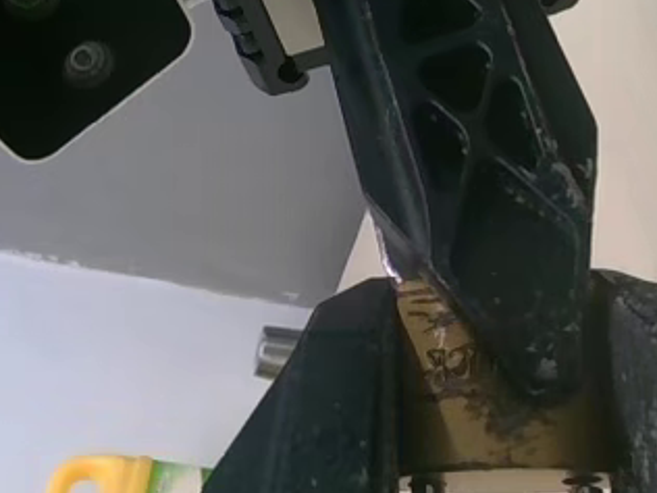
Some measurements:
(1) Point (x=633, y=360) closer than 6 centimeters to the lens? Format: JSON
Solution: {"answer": false}
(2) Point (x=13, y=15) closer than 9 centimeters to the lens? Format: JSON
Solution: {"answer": false}
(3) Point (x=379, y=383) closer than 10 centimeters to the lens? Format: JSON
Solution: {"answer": true}
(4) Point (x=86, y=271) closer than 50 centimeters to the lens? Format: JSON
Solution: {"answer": false}
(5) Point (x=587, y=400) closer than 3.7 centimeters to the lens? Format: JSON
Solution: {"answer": false}
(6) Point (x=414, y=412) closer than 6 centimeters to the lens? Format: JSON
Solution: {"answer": false}
